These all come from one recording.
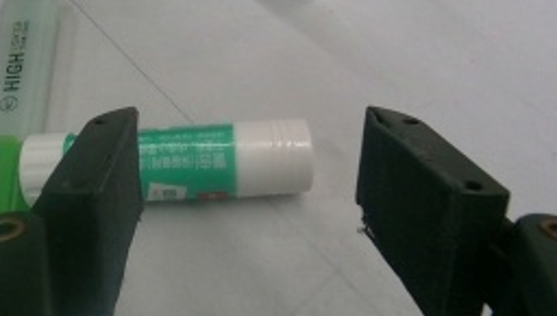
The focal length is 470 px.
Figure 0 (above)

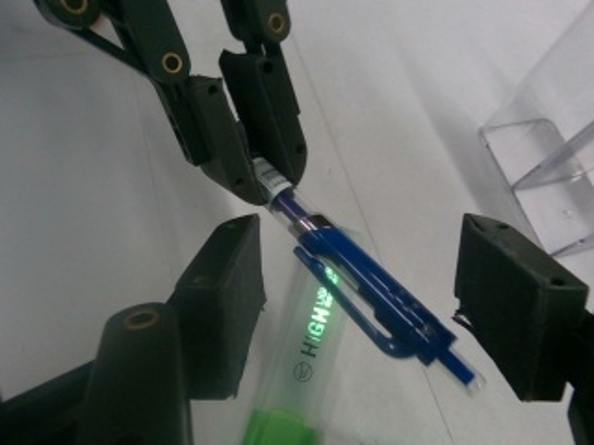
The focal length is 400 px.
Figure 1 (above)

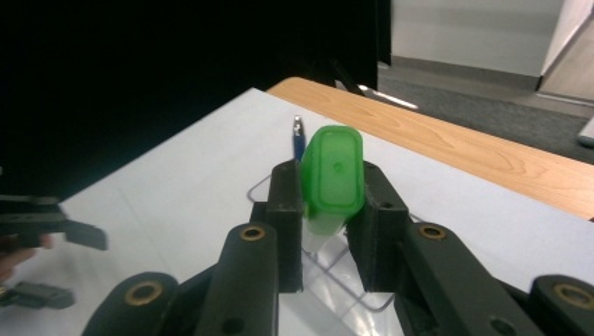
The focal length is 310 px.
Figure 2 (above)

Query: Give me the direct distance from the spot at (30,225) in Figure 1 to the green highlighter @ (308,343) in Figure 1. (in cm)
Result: 12.6cm.
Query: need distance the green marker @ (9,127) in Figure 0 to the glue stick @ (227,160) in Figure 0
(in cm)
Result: 8.2cm.
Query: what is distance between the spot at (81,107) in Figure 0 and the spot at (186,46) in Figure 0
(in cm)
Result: 5.3cm.
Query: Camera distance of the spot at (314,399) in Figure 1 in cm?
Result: 14.9cm.
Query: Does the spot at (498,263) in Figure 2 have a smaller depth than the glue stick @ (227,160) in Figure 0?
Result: No.
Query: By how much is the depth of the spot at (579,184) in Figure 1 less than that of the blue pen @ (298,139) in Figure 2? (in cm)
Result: 6.9cm.
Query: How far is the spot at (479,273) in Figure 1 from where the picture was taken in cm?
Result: 8.5cm.
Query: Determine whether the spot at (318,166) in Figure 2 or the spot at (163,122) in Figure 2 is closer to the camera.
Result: The spot at (318,166) in Figure 2.
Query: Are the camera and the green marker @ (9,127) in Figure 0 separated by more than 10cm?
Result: Yes.
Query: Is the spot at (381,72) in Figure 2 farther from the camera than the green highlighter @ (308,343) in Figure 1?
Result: Yes.
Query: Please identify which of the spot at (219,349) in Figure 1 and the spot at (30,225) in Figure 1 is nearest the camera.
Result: The spot at (219,349) in Figure 1.
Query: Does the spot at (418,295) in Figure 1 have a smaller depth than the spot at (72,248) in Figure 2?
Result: Yes.
